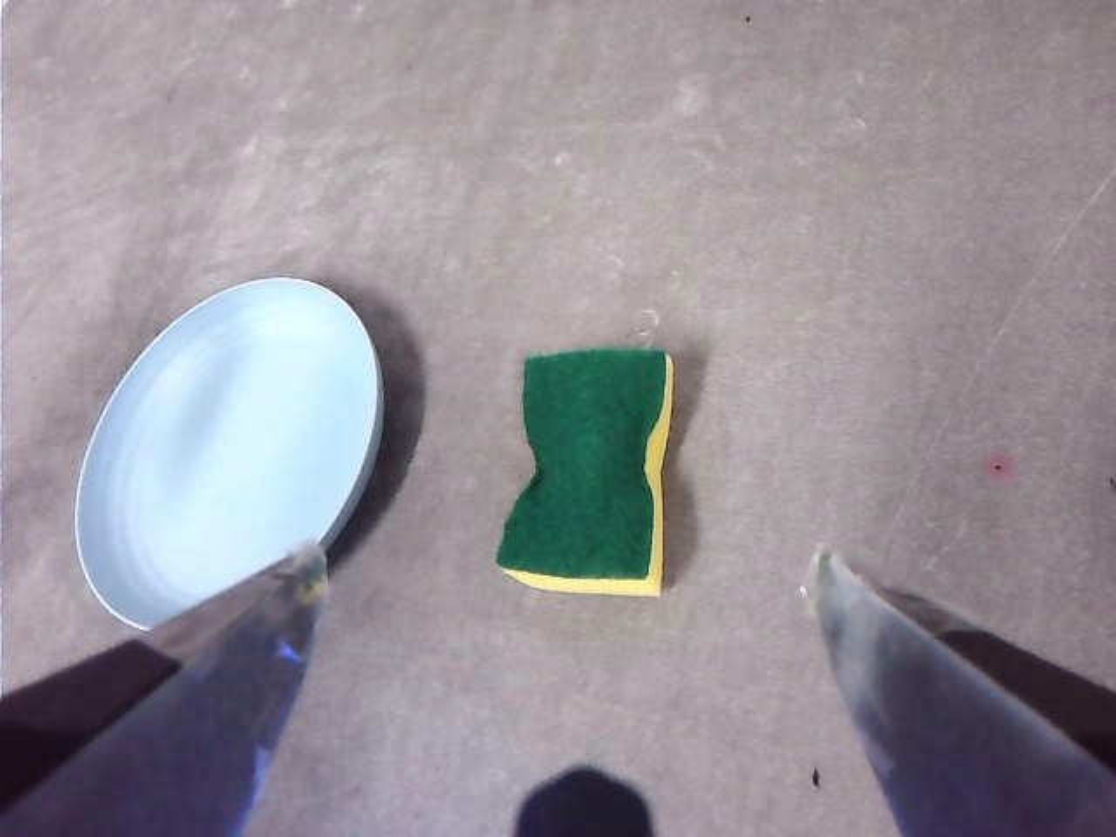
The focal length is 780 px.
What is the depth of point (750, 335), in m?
0.35
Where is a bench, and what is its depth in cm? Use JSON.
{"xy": [787, 210], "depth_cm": 36.8}
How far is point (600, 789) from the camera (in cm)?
30.5
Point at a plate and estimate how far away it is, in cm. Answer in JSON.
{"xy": [227, 445], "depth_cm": 44.0}
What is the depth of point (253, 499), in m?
0.42
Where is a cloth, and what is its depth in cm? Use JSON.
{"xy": [586, 471], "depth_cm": 32.4}
